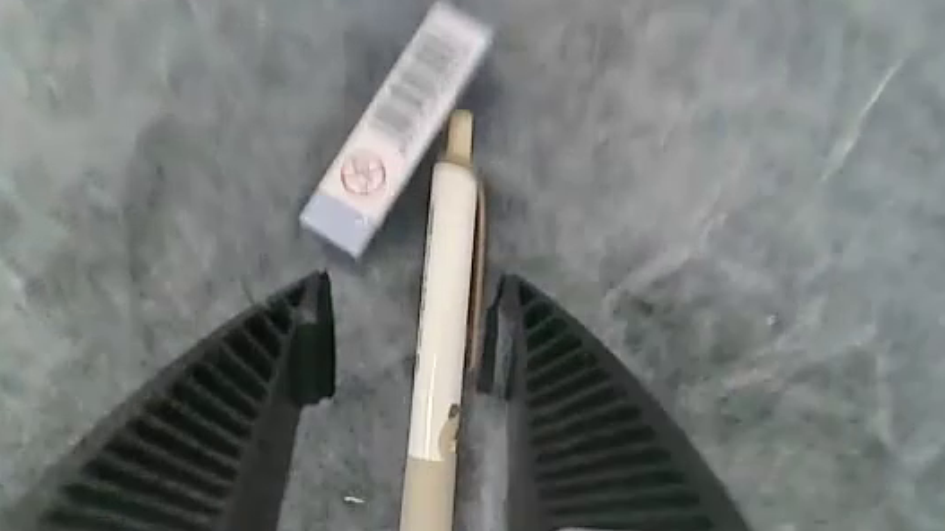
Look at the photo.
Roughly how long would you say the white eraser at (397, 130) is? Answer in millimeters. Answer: 61 mm.
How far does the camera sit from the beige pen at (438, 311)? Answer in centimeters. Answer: Depth: 17.2 cm.
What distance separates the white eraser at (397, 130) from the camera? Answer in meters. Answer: The depth is 0.180 m.
